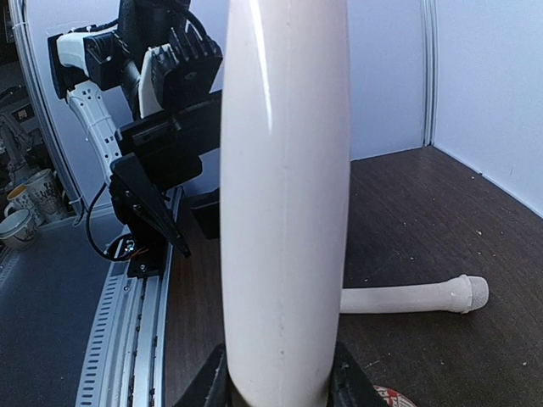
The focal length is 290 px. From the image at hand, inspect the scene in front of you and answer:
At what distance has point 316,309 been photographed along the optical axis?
60 millimetres

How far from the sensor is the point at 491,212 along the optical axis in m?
0.453

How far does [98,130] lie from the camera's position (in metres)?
0.409

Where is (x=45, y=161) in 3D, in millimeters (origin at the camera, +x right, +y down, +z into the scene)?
(-731, -127, 705)

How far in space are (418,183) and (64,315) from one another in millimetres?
740

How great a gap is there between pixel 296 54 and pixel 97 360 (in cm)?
42.9

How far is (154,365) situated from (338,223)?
1.177 feet

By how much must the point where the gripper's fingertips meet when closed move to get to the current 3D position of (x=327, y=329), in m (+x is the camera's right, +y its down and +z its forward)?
(0.011, -0.024, -0.029)

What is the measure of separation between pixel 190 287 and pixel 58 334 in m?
0.246

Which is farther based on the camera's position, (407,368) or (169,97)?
(407,368)

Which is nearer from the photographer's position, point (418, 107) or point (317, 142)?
point (317, 142)

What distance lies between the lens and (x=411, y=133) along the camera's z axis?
2.547 feet

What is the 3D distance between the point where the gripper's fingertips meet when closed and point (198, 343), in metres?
0.286

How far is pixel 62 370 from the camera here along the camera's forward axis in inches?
10.97

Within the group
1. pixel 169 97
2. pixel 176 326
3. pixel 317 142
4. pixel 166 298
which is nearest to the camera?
pixel 317 142

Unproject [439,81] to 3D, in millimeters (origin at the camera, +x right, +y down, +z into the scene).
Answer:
(460, -337, 673)

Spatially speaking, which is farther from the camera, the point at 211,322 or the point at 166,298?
the point at 166,298

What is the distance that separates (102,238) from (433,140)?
927 millimetres

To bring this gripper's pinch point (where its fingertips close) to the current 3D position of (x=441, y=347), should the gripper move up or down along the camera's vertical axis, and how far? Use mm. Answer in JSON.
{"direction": "down", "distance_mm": 116}

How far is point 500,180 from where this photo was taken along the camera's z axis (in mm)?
540

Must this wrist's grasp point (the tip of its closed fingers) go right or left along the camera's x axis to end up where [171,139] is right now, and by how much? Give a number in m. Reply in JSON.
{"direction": "left", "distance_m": 0.081}

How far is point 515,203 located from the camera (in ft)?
1.509

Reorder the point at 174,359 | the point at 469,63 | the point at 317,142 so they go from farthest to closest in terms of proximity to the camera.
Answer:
1. the point at 469,63
2. the point at 174,359
3. the point at 317,142

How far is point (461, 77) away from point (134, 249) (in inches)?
33.56

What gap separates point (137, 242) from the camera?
1.607ft

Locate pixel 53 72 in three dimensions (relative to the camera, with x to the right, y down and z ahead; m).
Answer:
(-0.386, -0.224, 0.359)

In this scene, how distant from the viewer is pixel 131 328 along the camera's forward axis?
1.149 ft
